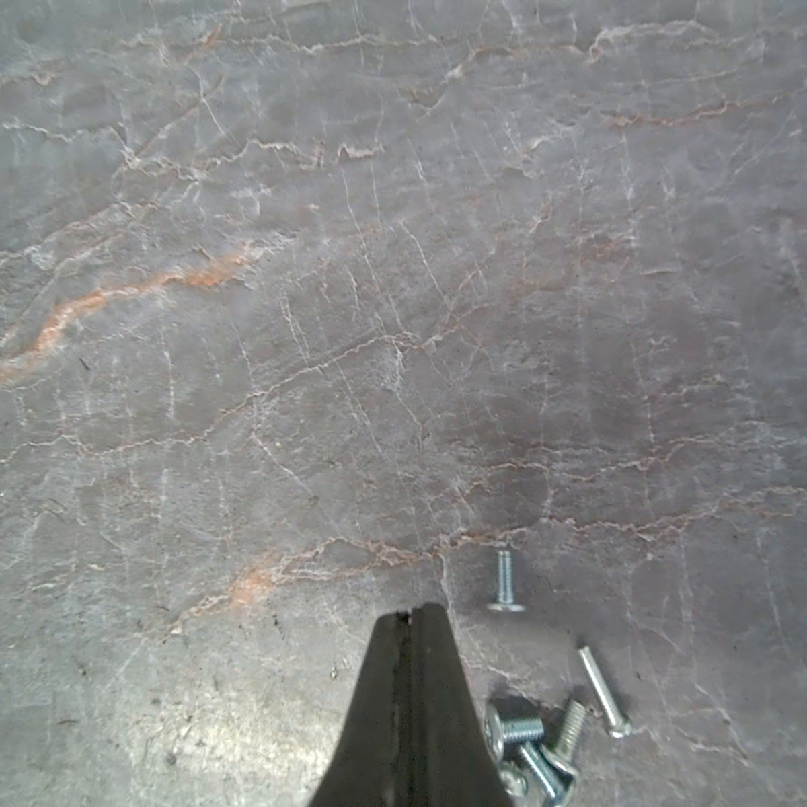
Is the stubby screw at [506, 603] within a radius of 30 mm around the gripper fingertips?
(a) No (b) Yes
(a)
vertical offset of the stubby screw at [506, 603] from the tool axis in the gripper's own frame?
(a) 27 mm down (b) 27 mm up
(a)
